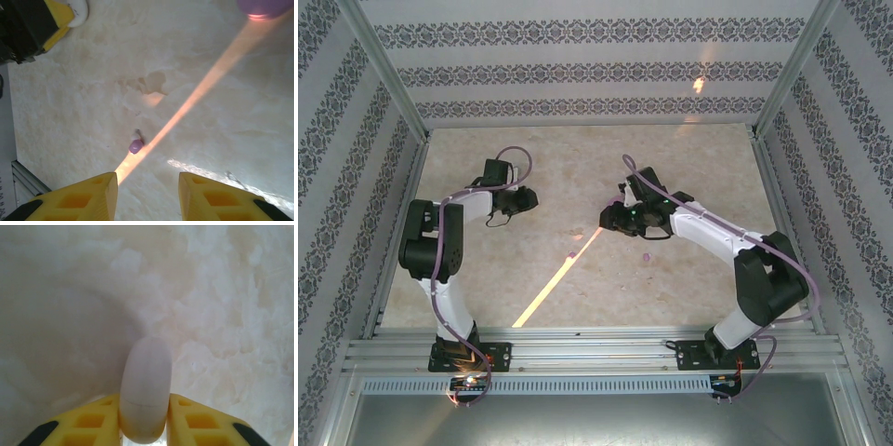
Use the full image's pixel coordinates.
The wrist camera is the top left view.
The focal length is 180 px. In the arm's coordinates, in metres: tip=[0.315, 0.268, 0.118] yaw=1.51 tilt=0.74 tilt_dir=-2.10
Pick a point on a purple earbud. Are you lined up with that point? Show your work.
Purple earbud: pixel (136, 146)
Where the gripper would land if lowered straight down: (216, 136)
Offset right in the image ≈ -0.095 m
Offset up in the image ≈ -0.026 m
Image right, in the arm's axes = (cos(yaw), sin(yaw)) = (cos(1.51), sin(1.51)) = (0.061, 0.998)
Image up, in the arm's axes = (-sin(yaw), cos(yaw)) = (-0.998, 0.061)
Move = offset right × image right + offset up × image up = -0.095 × (0.061, 0.998) + (-0.026) × (-0.998, 0.061) = (0.020, -0.096) m
Target = tip + move = (0.315, 0.268) + (0.020, -0.096) = (0.335, 0.172) m
Distance to move = √(0.020² + (-0.096)²) = 0.098 m
Lined up (within 0.02 m)? 0.098 ≥ 0.02, so no
